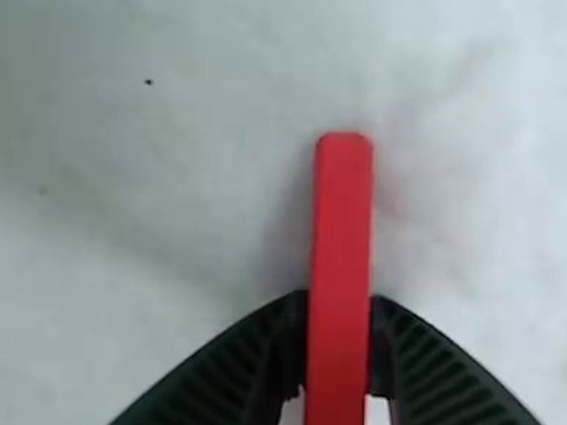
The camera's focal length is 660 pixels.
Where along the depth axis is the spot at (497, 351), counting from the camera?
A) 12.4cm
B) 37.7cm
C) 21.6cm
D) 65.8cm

A)

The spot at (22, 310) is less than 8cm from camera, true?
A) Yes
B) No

B)

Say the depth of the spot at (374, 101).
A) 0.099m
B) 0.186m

A)

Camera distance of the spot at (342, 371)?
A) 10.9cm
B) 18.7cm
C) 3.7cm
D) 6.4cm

A)

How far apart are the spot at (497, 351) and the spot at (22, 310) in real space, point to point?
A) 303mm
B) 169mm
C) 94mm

C)

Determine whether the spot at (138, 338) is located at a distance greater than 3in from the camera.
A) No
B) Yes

B)

